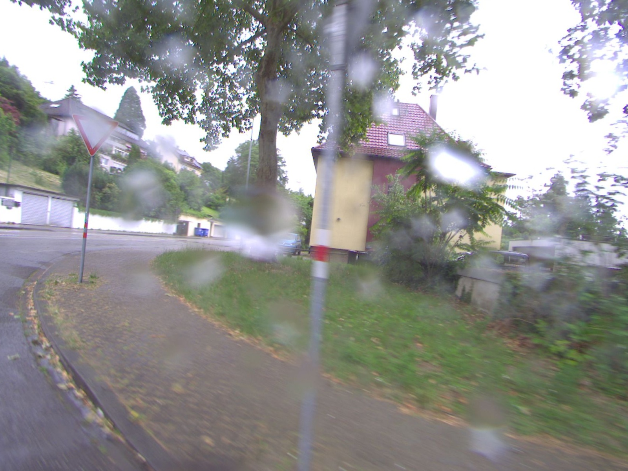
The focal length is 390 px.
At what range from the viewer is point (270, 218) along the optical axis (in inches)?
450

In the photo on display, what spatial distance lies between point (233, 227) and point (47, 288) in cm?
6760

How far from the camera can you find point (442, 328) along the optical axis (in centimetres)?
626

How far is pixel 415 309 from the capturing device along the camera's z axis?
7575 mm

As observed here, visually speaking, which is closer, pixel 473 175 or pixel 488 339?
pixel 488 339

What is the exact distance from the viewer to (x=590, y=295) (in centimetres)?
468

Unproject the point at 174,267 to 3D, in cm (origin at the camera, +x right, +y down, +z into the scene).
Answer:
(-377, 84, 1053)

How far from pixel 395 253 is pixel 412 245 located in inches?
78.9

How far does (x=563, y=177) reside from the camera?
5859mm

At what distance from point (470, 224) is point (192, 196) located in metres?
56.7

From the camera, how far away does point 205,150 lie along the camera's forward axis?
16.5 metres

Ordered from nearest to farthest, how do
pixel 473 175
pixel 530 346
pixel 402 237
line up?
pixel 530 346 < pixel 473 175 < pixel 402 237

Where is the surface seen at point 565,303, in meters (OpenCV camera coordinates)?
(3.48, 0.91, 5.27)

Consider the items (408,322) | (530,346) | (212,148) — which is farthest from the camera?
(212,148)

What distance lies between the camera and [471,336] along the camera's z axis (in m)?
6.00

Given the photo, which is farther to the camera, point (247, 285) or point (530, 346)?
point (247, 285)

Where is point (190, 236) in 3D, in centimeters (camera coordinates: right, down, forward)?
(-1735, 14, 5473)

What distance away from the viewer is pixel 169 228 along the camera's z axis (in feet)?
159

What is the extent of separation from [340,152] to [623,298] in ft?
16.6

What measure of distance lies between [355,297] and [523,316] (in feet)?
10.8

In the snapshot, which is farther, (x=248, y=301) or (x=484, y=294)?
(x=484, y=294)

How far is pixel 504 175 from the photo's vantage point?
11200 mm

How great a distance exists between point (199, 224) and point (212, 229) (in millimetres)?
4385
